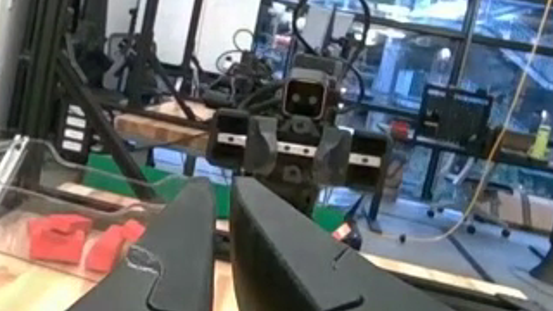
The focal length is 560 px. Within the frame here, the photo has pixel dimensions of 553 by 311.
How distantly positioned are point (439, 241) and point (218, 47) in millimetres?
2332

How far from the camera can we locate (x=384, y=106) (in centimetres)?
496.4

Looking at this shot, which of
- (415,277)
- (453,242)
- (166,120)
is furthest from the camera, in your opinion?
(453,242)

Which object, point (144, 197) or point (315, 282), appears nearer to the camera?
point (315, 282)

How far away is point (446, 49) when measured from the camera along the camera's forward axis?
4.93 m

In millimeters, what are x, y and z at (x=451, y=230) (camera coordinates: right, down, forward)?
(1394, 598, 4938)

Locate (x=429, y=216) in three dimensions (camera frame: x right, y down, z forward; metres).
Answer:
(1.254, 0.503, 5.069)

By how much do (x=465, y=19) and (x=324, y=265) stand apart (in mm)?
5199

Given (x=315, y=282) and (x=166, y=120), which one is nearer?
(x=315, y=282)

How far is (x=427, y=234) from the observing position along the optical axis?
4.72m

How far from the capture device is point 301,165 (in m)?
0.58

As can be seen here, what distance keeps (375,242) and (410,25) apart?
1902 millimetres

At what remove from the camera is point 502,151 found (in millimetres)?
4772

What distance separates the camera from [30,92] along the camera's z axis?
29.20 inches

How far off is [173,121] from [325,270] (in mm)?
1869

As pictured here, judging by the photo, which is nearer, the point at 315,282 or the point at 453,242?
the point at 315,282

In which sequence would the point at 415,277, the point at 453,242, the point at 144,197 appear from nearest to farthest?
the point at 144,197 → the point at 415,277 → the point at 453,242

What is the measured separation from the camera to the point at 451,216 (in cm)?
505.2

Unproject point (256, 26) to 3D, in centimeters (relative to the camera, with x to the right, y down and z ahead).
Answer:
(-17.7, -109.0, 472.4)

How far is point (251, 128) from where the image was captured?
596 mm

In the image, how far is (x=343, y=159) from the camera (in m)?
0.59

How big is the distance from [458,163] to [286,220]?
5.07 meters

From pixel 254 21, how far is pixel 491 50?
6.473 feet
